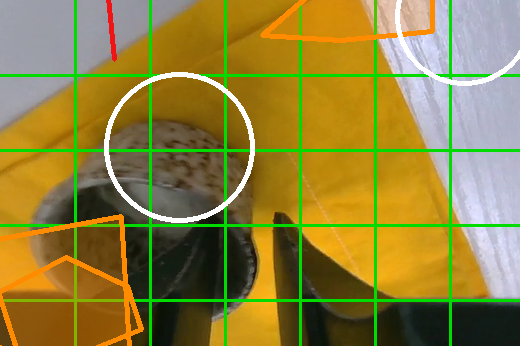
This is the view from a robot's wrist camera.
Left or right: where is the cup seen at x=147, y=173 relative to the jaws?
The answer is left.
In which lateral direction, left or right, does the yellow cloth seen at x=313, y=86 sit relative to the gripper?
Right, that's it.
